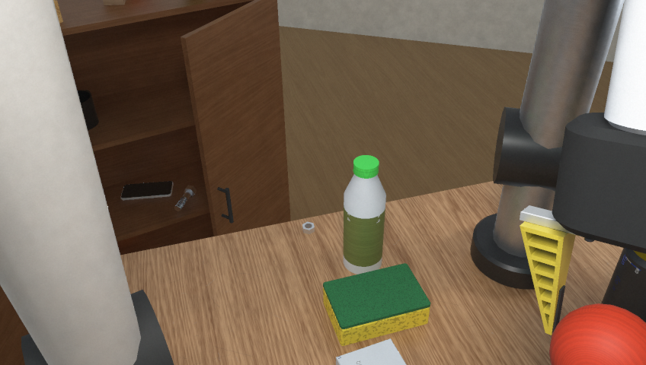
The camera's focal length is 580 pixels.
**Question:** Identify the one closer to the camera: point [490, 245] or point [567, 5].
**Answer:** point [567, 5]

**Question:** Tell me the distance from the camera to the sponge at [375, 303]. (in millimeters) A rough figure will do. Leave out the unit.
**Answer:** 675

**Question:** Determine the distance from the sponge at [375, 303] to the bottle at [364, 217]. (in millimeters) A rough figure will do. Leave out the unit.
**Answer:** 102

**Question:** Looking at this photo, what's the depth of point [345, 308] in millimeters? A rough figure will do. Leave out the unit.
**Answer:** 670

**Question:** Checking: how far is point [401, 102] from my camera right now in millimeters? A rough figure will do. Leave out the unit.
**Answer:** 2870

